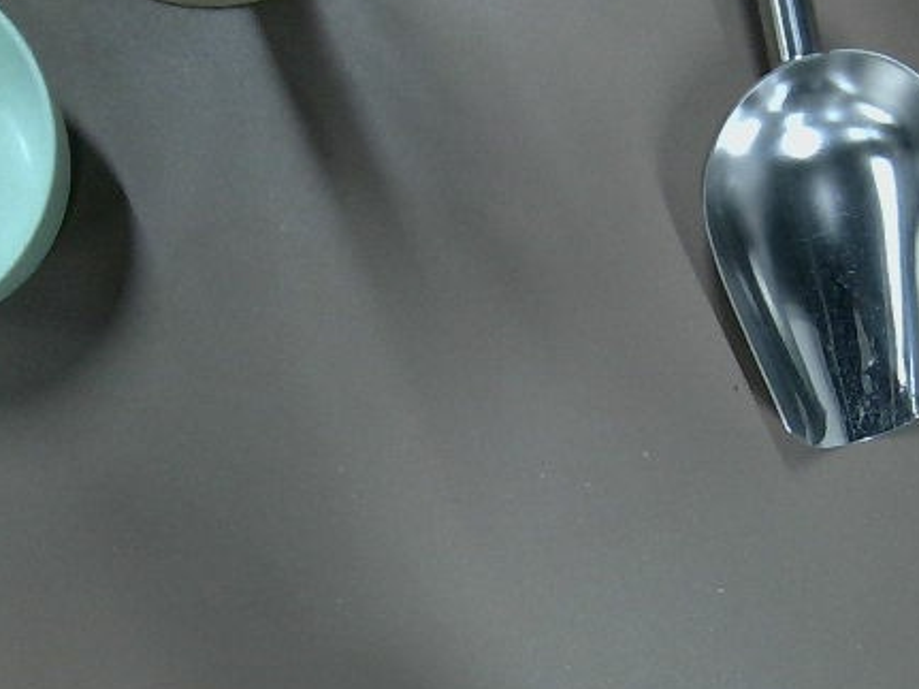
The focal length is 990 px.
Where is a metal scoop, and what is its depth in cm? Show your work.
Location: (836, 158)
Edges: (833, 52), (833, 444)
Span in the image = 444 - 52 = 392 px
Real span: about 14.5 cm
Depth = focal length * real span / span in the image = 990 * 14.5 / 392 = 36.6 cm
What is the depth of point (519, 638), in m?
0.41
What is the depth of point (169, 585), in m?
0.41
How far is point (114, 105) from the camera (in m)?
0.40
